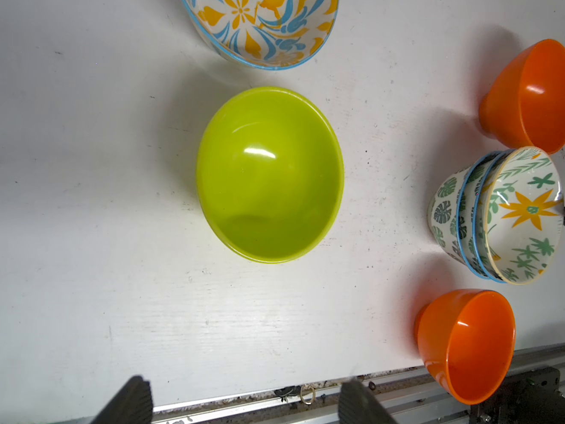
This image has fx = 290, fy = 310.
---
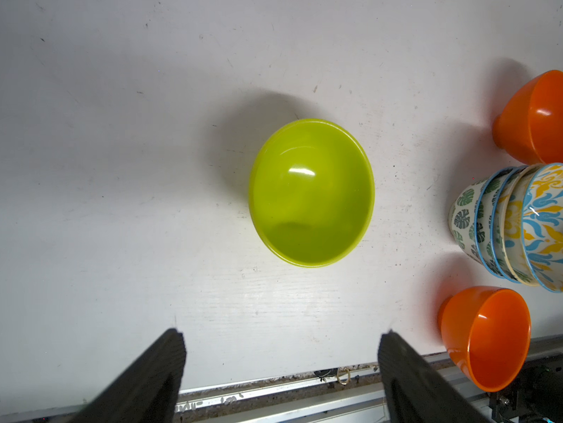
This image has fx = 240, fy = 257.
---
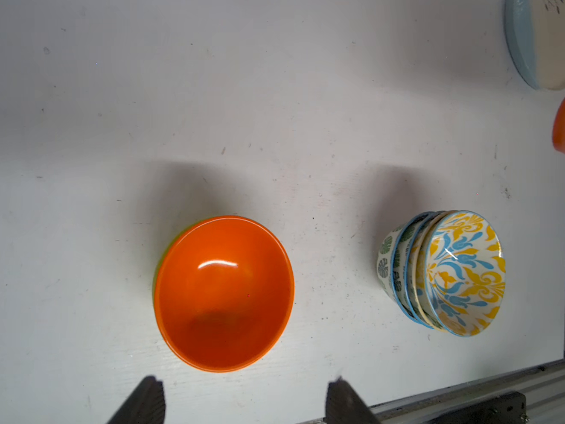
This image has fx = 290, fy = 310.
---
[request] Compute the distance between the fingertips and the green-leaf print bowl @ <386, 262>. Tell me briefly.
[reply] approx 0.275 metres
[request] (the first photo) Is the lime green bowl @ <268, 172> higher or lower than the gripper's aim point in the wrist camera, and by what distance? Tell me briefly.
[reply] 0.019 metres up in the tool frame.
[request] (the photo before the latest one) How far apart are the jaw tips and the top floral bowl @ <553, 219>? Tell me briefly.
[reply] Around 0.358 metres, I'd say.
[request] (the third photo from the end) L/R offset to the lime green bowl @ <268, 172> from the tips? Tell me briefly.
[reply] Estimate: 0.016 metres to the right.
